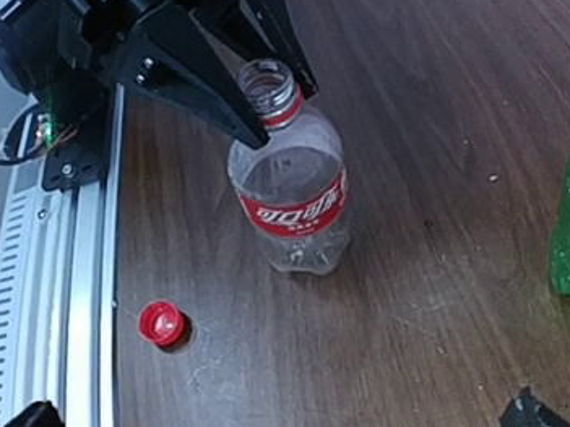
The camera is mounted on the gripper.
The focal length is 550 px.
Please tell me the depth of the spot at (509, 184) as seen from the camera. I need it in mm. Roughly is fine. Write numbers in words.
three hundred sixty millimetres
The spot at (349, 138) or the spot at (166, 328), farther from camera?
the spot at (349, 138)
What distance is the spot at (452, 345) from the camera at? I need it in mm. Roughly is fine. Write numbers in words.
three hundred fifteen millimetres
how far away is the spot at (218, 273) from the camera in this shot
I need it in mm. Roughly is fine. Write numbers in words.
three hundred eighty-seven millimetres
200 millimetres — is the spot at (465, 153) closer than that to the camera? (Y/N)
N
